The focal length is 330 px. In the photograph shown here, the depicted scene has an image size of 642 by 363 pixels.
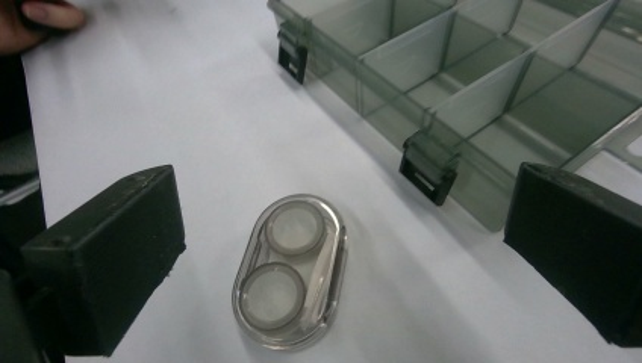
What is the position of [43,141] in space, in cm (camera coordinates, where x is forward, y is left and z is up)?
(21.7, 18.4, 2.6)

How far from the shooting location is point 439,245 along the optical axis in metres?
0.15

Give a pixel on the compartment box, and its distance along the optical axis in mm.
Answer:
[483, 97], 154 mm

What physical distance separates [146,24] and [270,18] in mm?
114

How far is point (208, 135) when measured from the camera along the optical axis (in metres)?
0.20

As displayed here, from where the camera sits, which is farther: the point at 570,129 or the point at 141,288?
the point at 570,129

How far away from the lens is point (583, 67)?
7.69 inches

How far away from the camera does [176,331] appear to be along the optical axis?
14.0 centimetres

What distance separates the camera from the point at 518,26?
0.712 feet

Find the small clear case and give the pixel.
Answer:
[292,271]

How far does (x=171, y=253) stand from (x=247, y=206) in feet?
0.29

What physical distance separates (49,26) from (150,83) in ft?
0.41

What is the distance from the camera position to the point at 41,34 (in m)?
0.28

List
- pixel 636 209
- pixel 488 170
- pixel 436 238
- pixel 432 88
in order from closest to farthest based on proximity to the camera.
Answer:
1. pixel 636 209
2. pixel 488 170
3. pixel 436 238
4. pixel 432 88

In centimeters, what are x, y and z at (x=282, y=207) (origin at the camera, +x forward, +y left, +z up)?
(14.8, 1.7, -1.2)

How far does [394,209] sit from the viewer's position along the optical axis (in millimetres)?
160

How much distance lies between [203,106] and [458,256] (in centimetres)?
17.7

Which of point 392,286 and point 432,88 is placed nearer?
point 392,286

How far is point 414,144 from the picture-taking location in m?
0.14
